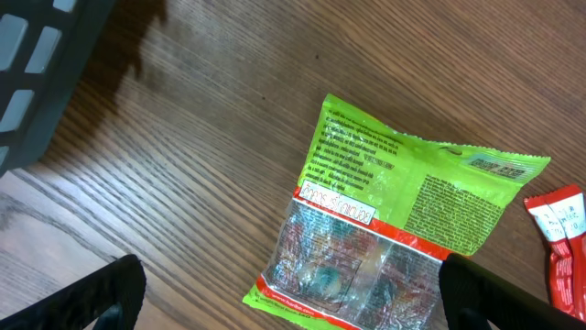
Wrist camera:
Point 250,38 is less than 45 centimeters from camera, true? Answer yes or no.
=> Yes
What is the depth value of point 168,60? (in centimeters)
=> 20.5
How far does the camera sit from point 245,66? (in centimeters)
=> 20.3
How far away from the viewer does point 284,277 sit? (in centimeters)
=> 20.4
